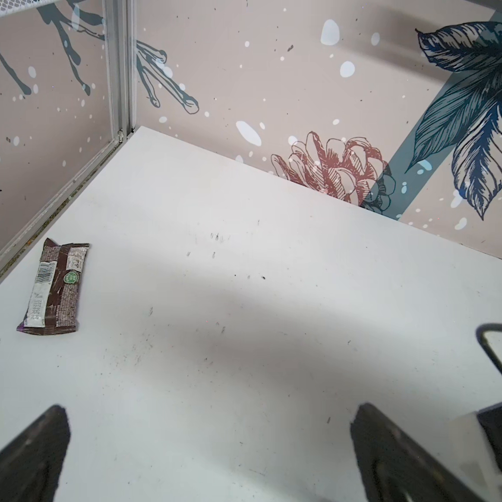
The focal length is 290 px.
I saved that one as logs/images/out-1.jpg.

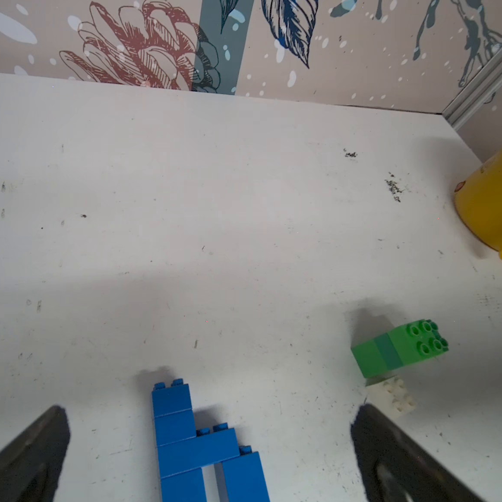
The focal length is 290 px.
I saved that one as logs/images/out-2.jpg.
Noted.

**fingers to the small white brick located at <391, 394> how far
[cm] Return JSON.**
{"result_cm": 28.8}

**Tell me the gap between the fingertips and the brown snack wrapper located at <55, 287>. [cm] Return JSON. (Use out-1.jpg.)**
{"result_cm": 32.4}

